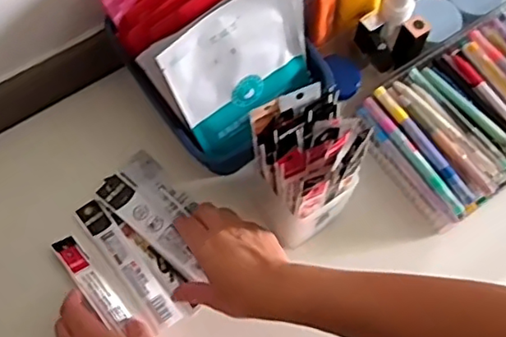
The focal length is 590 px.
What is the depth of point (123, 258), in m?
0.609
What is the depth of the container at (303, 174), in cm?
55.6
